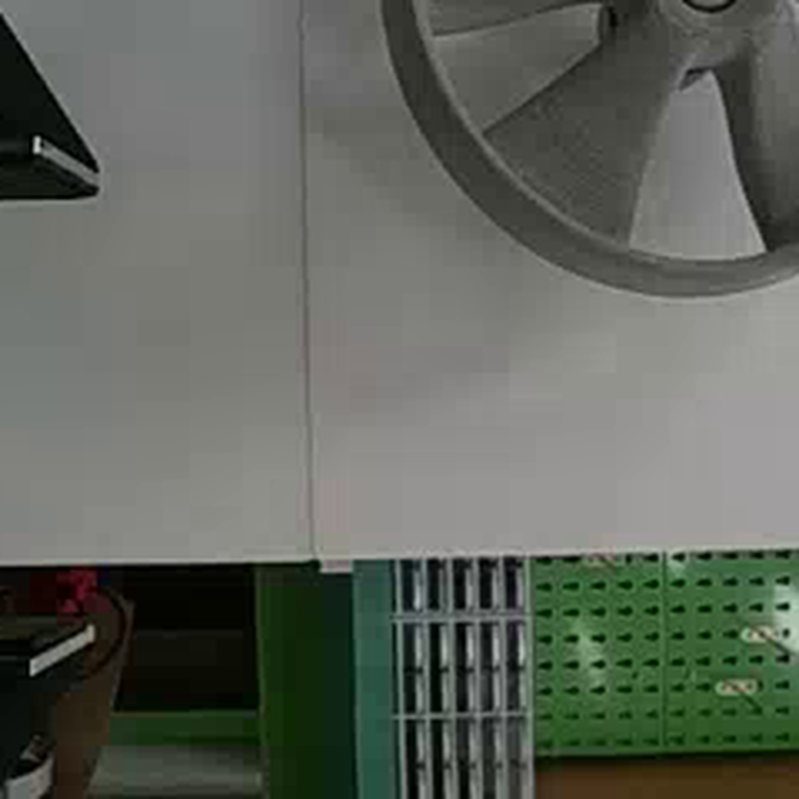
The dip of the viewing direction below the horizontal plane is 88 degrees.
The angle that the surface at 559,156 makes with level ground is 6 degrees.
